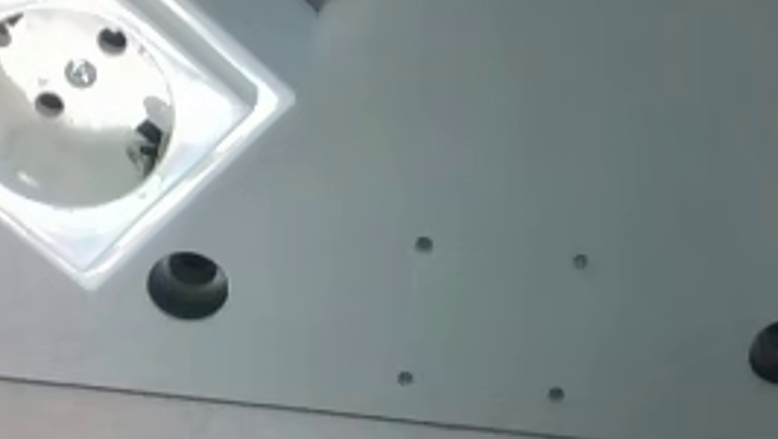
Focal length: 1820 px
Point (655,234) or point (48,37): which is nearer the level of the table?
point (655,234)

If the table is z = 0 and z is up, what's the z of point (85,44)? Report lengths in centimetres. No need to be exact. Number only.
3

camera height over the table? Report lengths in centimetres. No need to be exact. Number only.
35

